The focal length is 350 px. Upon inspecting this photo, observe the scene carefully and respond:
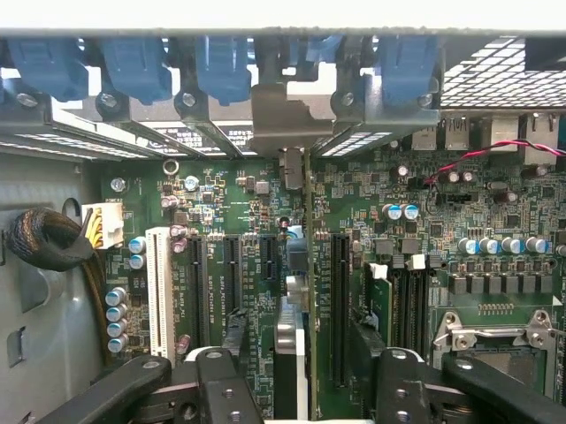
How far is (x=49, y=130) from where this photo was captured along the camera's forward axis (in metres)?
0.097

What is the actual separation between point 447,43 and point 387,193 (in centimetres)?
12.1

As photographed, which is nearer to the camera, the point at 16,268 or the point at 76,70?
the point at 76,70

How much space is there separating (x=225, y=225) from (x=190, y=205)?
2.3 cm

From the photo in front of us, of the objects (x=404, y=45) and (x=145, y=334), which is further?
(x=145, y=334)

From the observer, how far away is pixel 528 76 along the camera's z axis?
117 mm

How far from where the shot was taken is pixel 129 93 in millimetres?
80

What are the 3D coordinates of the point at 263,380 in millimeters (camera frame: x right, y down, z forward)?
(-11, 99, 208)

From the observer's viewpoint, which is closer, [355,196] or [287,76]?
[287,76]

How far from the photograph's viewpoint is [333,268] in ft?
0.661

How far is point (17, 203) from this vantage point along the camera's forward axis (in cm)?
14.4

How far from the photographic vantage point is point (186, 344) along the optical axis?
0.202 m

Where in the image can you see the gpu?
(298, 266)

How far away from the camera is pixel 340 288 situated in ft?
0.661

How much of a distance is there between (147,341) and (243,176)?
0.371 ft

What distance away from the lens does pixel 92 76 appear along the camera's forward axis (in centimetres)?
8.5

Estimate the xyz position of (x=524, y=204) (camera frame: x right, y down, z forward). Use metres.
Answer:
(0.144, -0.007, 0.204)

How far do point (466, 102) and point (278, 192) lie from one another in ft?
0.340
